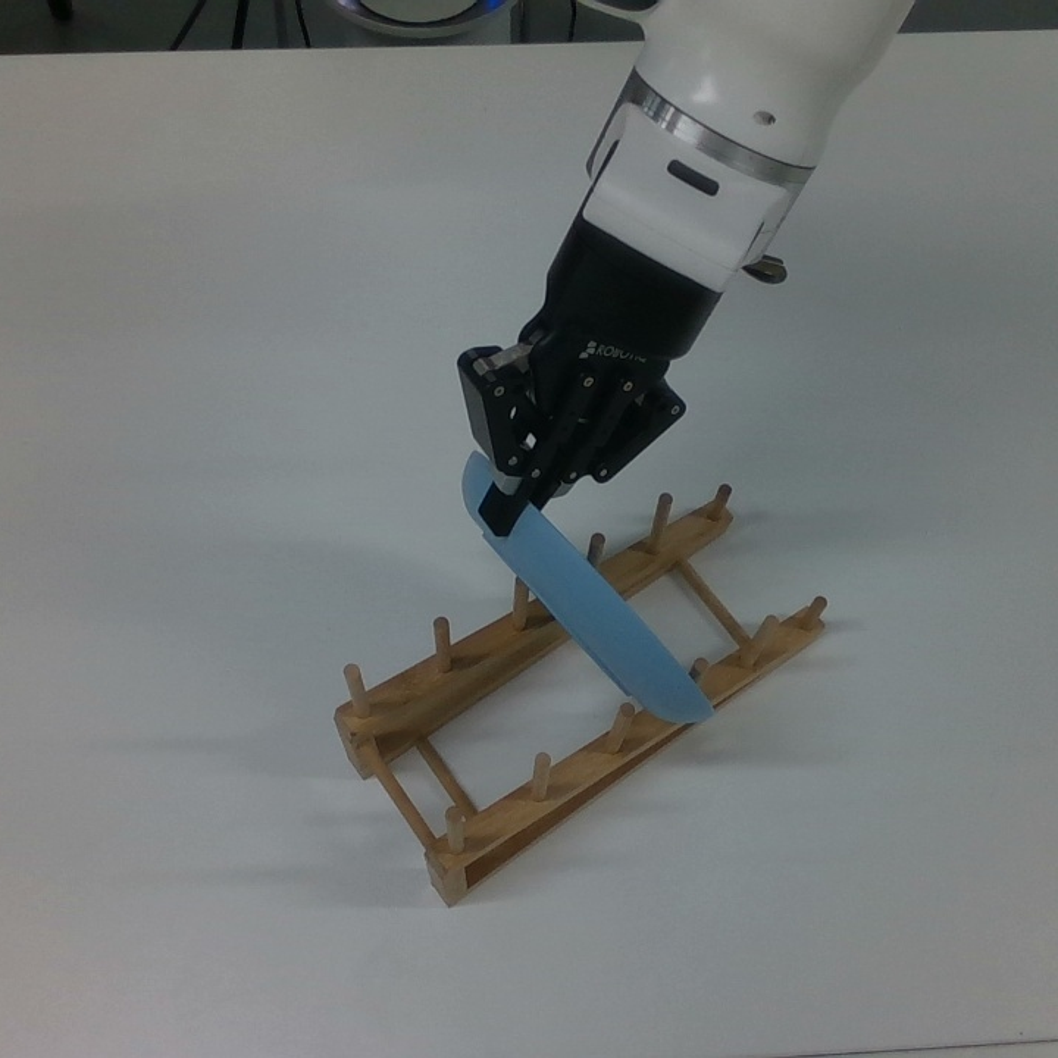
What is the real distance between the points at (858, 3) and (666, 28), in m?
0.077
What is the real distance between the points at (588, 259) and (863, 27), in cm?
14.2
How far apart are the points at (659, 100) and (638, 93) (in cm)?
1.3
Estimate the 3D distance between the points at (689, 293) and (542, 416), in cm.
9.9
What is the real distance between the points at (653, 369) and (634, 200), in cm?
14.1
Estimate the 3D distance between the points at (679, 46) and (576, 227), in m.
0.088
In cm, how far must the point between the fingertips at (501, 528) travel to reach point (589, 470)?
5.4
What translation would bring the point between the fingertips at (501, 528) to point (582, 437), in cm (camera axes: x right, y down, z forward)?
3.9, -4.4, -3.7
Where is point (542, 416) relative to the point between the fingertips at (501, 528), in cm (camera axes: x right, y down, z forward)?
2.0, -5.3, -4.0
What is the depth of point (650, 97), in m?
0.526
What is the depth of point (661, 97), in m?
0.522
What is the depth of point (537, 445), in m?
0.616
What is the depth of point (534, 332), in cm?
58.9
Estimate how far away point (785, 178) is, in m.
0.531
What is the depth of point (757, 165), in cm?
52.3
